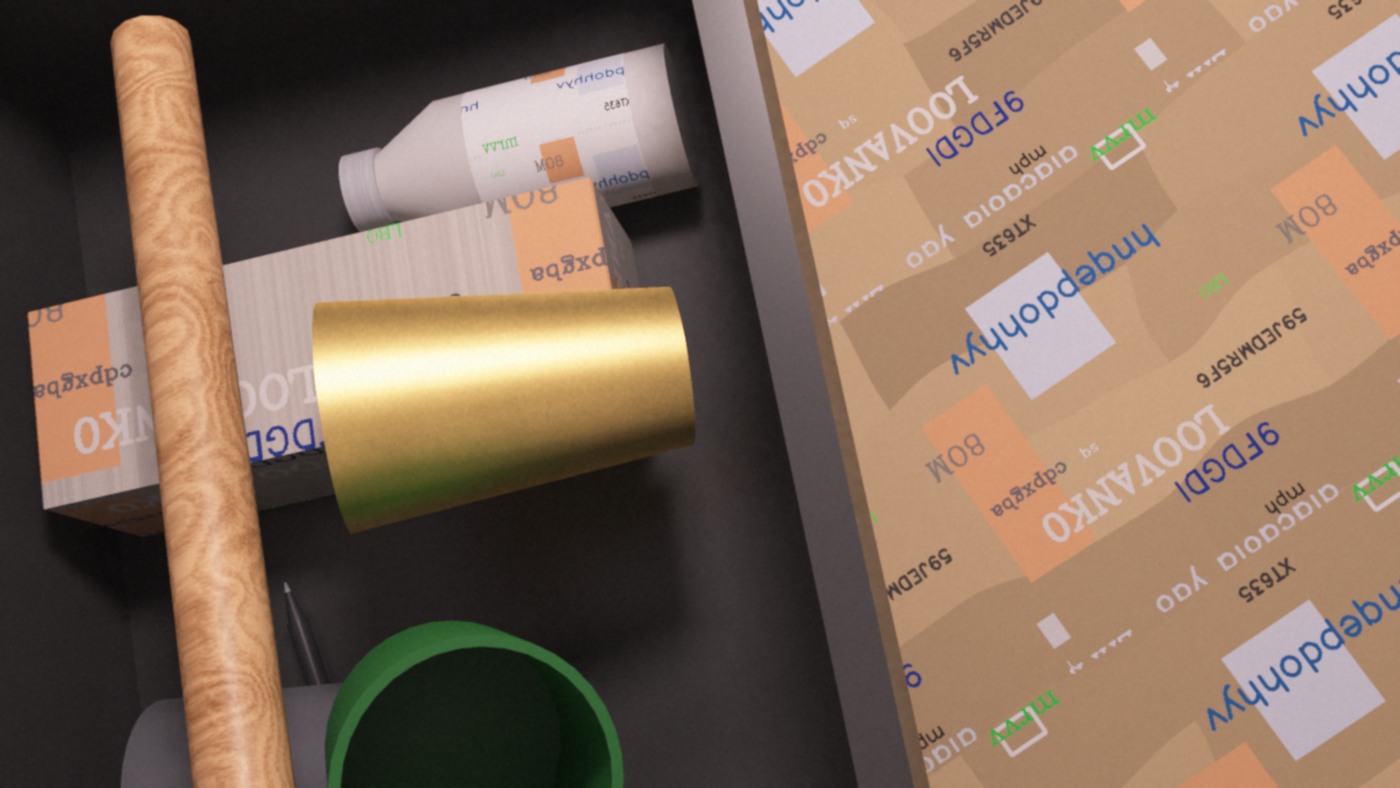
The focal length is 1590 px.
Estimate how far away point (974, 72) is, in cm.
60.1
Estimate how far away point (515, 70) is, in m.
0.625
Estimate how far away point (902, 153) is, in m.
0.600
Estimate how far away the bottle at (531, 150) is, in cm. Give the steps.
Actual span ≈ 13.0 cm
Edge pixels: (343, 197), (686, 113)
Span in the image = sqrt((686 - 343)^2 + (197 - 113)^2) = 353 px
Distance = focal length * actual span / span in the image = 1590 * 13.0 / 353 = 58.6 cm
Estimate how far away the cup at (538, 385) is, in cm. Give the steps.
Actual span ≈ 10.8 cm
Edge pixels: (321, 419), (688, 363)
Span in the image = sqrt((688 - 321)^2 + (419 - 363)^2) = 371 px
Distance = focal length * actual span / span in the image = 1590 * 10.8 / 371 = 46.3 cm
